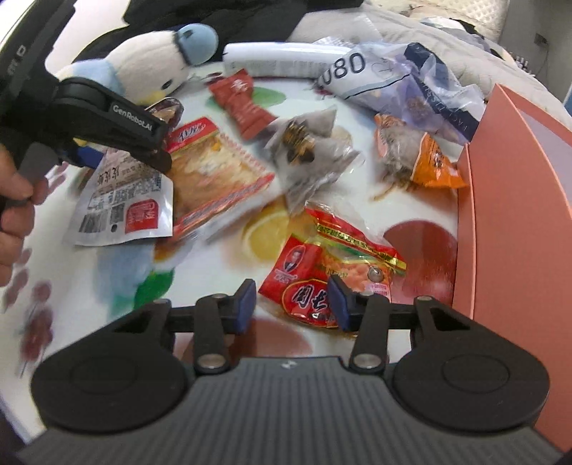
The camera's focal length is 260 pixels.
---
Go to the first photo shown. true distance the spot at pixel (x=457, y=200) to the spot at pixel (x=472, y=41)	99.8 cm
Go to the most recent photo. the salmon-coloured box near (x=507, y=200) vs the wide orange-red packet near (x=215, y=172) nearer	the salmon-coloured box
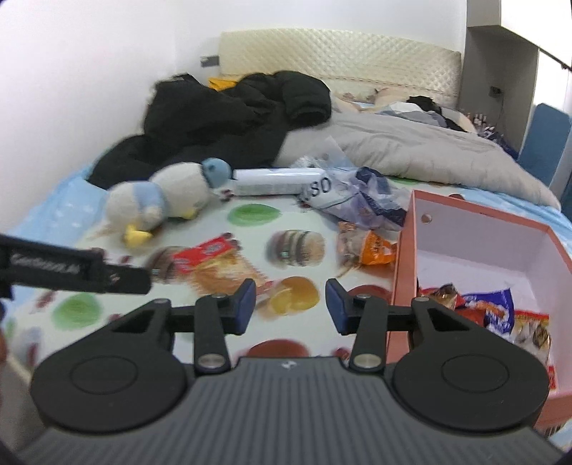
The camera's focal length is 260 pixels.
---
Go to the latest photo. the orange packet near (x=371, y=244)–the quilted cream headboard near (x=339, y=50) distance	168.0 cm
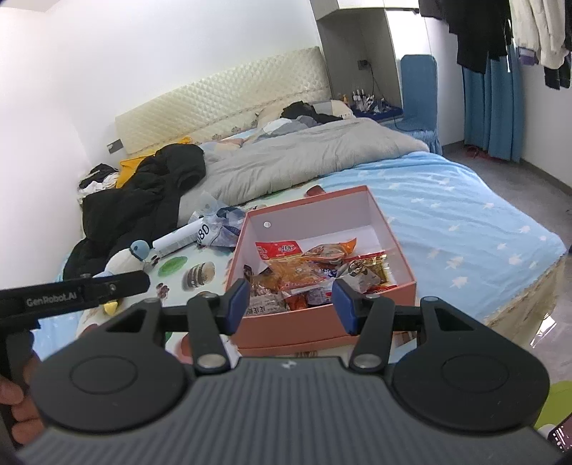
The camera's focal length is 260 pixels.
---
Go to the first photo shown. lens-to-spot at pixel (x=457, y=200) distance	23.2 cm
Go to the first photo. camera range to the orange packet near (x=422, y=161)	21.9 cm
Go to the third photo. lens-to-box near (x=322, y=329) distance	37.5 cm
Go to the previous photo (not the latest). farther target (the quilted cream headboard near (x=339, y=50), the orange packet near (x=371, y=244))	the quilted cream headboard
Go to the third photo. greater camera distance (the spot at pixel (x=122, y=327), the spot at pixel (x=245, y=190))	the spot at pixel (x=245, y=190)
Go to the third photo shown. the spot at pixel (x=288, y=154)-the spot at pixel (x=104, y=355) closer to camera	the spot at pixel (x=104, y=355)
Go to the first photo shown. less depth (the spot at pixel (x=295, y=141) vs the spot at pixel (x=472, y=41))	the spot at pixel (x=295, y=141)
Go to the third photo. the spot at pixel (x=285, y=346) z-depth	39.9 cm
